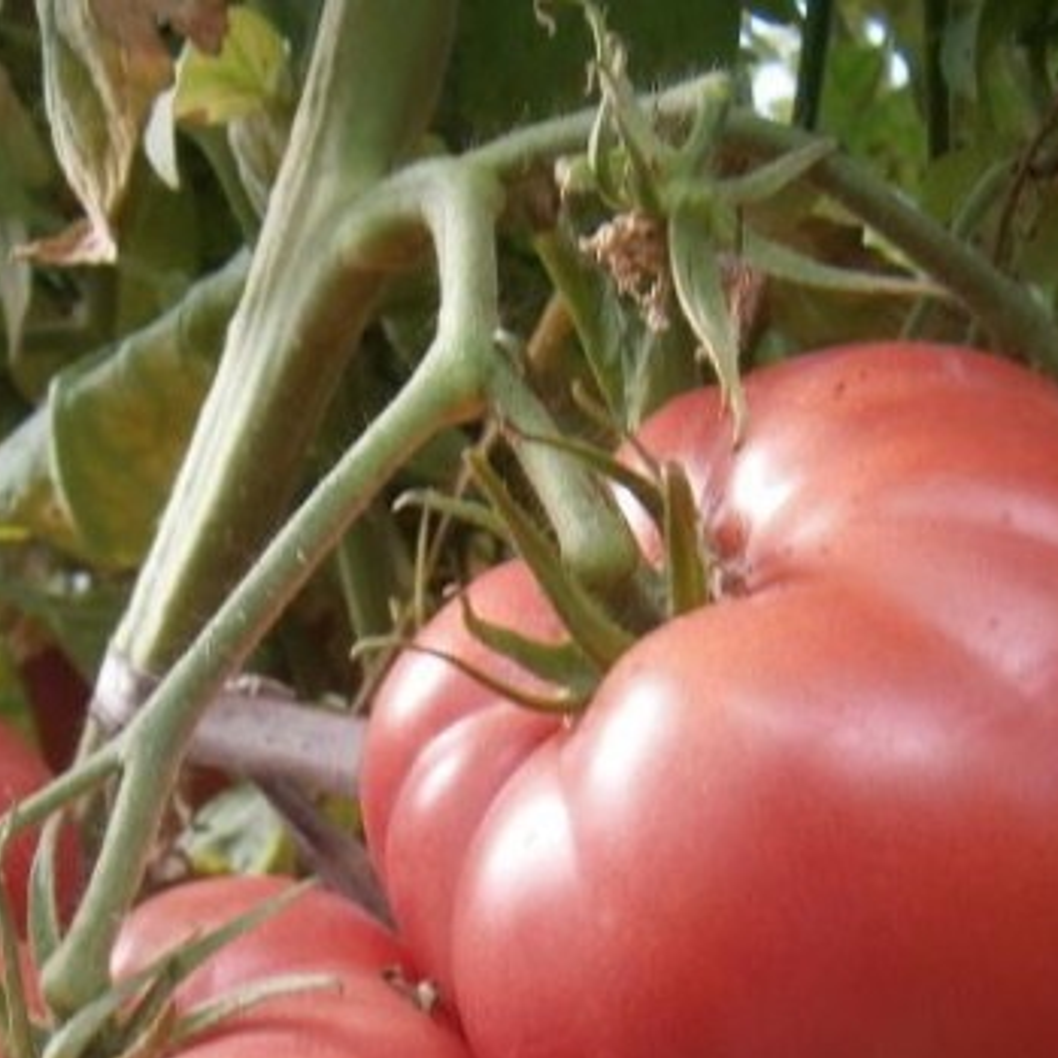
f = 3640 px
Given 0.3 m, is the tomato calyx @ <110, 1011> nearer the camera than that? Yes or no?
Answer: no
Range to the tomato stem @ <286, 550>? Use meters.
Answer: about 0.39 m
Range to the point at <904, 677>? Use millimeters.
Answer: about 364 mm
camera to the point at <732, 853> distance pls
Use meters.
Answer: about 0.36 m
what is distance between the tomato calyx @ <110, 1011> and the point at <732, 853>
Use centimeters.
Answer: about 7 cm
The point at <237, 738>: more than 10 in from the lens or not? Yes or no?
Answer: yes
